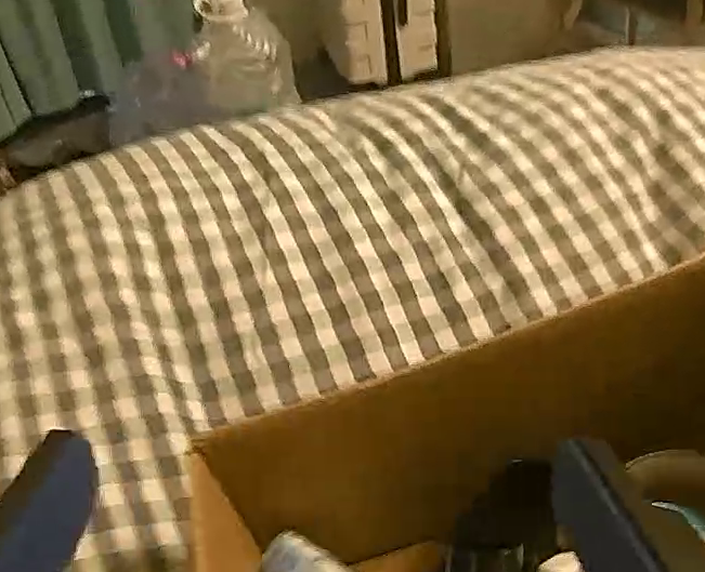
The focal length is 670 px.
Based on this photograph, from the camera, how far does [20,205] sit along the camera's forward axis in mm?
377

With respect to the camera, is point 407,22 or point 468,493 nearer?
point 468,493

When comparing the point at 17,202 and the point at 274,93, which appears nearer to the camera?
the point at 17,202

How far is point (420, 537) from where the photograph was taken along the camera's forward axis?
0.858 feet

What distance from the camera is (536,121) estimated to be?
38.8 cm

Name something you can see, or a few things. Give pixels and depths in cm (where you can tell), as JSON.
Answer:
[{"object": "water jug", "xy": [242, 53]}, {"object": "open cardboard box", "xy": [436, 421], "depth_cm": 22.7}, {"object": "grey-checked duvet", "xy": [404, 215], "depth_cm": 35.8}]

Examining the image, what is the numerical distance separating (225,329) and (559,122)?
232mm

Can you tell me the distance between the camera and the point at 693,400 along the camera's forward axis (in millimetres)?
257

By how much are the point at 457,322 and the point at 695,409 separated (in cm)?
12.2

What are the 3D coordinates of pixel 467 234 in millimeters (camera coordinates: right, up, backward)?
(61, 27, -351)

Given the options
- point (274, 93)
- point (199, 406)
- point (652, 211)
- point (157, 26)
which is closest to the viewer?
point (199, 406)

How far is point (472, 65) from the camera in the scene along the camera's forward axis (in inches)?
74.62

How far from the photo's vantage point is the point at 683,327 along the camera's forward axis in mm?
234

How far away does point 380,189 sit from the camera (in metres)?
0.370

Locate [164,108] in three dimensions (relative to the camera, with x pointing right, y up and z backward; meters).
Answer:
(-0.480, 0.452, -1.613)

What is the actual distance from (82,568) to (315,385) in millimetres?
133

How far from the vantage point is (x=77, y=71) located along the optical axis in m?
1.979

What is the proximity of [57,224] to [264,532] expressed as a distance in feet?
0.733
